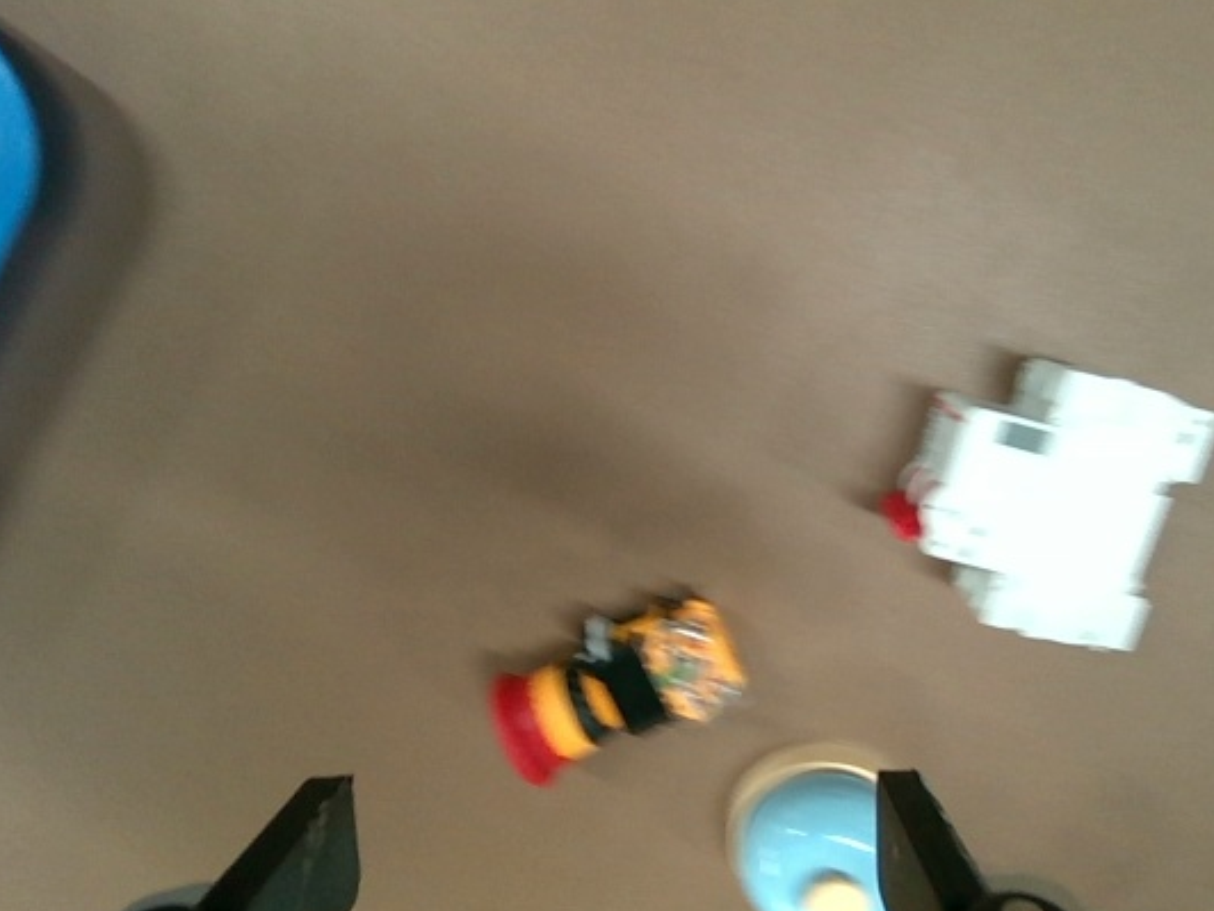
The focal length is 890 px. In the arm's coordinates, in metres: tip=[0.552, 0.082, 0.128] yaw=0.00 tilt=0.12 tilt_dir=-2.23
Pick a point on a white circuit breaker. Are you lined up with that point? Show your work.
White circuit breaker: at (1037, 492)
Spot straight below the gripper: (666, 563)
Offset right in the picture ≈ 0.107 m
Offset up in the picture ≈ 0.033 m
Picture right, in the arm's axes = (cos(yaw), sin(yaw)) = (cos(0.00), sin(0.00)) = (1.000, 0.000)
Picture up, in the arm's axes = (-sin(yaw), cos(yaw)) = (0.000, 1.000)
Move = offset right * picture right + offset up * picture up = 0.107 * (1.000, 0.000) + 0.033 * (0.000, 1.000) = (0.107, 0.033) m
Goal = tip + move = (0.552, 0.082) + (0.107, 0.033) = (0.659, 0.115) m
Distance to move = sqrt(0.107^2 + 0.033^2) = 0.112 m
Lined up (within 0.02 m)? 0.112 >= 0.02, so no
